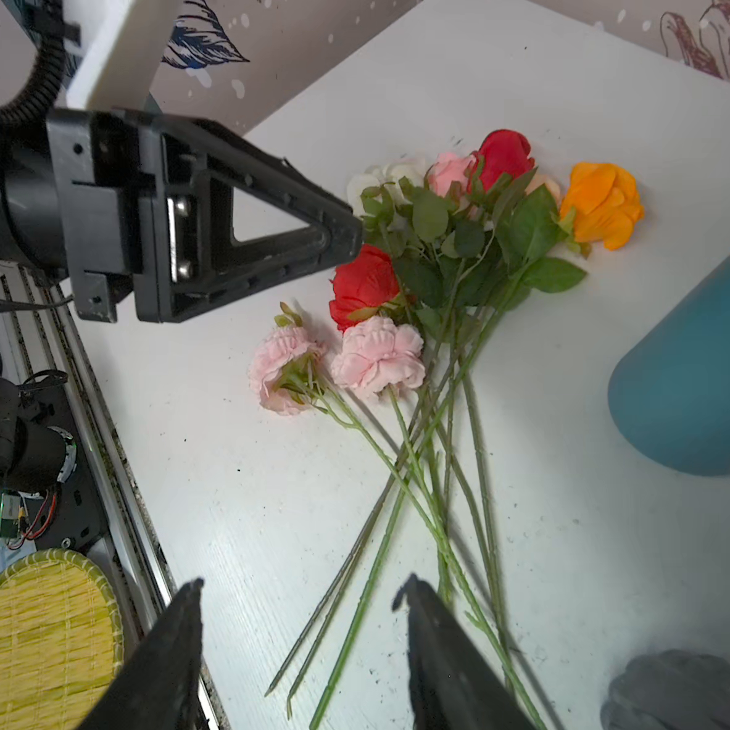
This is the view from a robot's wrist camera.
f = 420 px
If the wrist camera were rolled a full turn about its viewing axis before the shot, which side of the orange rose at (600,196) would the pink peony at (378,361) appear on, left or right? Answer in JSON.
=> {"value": "left"}
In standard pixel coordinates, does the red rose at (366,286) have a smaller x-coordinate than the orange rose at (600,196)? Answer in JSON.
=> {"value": "yes"}
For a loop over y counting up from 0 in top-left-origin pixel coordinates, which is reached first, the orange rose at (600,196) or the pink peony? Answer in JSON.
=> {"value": "the orange rose"}
